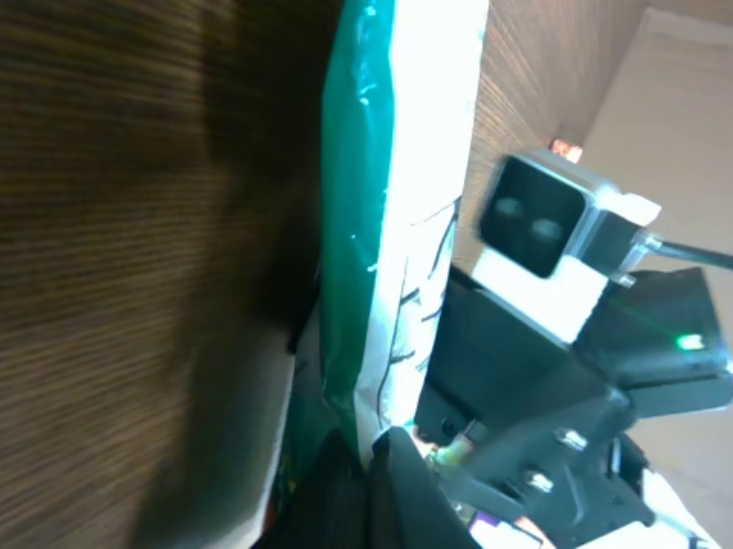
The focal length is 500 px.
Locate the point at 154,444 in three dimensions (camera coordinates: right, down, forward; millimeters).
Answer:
(-63, 51, 147)

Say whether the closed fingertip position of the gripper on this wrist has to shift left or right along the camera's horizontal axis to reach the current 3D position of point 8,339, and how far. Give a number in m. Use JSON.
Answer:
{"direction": "left", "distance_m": 0.066}

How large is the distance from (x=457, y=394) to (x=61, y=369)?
149 millimetres

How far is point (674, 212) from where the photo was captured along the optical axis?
0.738 metres

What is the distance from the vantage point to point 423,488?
67 millimetres

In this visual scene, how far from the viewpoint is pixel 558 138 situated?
53.6cm

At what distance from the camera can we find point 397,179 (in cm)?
7.0

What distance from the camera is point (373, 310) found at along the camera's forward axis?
7.7 centimetres

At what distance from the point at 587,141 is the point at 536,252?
666 mm

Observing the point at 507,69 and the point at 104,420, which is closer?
the point at 104,420

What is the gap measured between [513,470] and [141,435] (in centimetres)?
12.5

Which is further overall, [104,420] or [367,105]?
[104,420]

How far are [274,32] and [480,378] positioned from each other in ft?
0.490

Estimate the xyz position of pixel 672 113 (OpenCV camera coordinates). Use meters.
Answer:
(0.455, -0.240, 0.728)

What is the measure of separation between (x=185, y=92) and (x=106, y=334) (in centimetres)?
5.6

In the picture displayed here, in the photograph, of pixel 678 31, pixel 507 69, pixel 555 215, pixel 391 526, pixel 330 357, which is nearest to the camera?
pixel 391 526

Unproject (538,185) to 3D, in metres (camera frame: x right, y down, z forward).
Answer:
(0.065, -0.034, 0.188)

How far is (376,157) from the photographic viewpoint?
0.068 meters

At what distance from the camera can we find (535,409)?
6.43 inches

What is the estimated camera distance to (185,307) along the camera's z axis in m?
0.131

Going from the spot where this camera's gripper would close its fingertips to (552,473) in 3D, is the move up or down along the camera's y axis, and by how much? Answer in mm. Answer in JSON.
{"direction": "down", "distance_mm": 44}

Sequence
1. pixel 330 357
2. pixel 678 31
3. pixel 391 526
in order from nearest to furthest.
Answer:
pixel 391 526 → pixel 330 357 → pixel 678 31

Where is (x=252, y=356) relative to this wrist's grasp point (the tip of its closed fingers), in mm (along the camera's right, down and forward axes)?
(-39, -6, 79)

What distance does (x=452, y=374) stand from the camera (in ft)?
0.682

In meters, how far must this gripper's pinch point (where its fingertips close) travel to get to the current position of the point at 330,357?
0.024

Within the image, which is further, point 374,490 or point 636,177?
point 636,177
